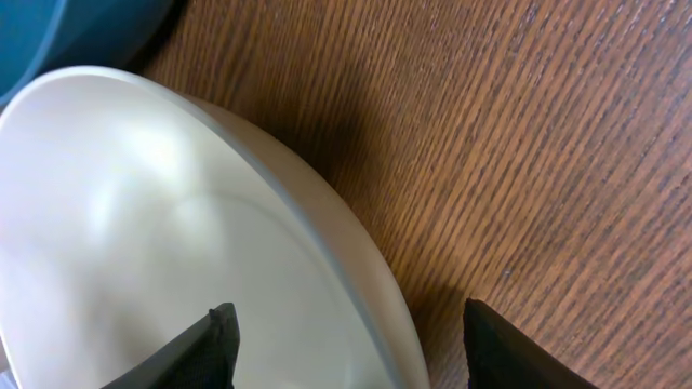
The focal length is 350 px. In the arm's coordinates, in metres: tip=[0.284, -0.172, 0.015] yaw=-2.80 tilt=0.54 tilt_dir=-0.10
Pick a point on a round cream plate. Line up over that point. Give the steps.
Round cream plate: at (163, 249)
Spot straight below the gripper: (380, 282)
Error right in the image: about -0.104 m
Error up in the image: about -0.006 m, after correcting for the viewing angle (in raw pixels, the point is above the landing spot)
Image right, in the arm's axes = (cos(yaw), sin(yaw)) = (cos(-2.80), sin(-2.80)) = (-0.942, -0.335)
Image up, in the arm's axes = (-sin(yaw), cos(yaw)) = (0.335, -0.942)
Move = error right * image right + error up * image up = -0.104 * (-0.942, -0.335) + (-0.006) * (0.335, -0.942) = (0.096, 0.040) m
New position = tip + move = (0.284, -0.172) + (0.096, 0.040) = (0.380, -0.132) m
Distance to move = sqrt(0.096^2 + 0.040^2) = 0.104 m
Already lined up (within 0.02 m)? 0.104 >= 0.02, so no
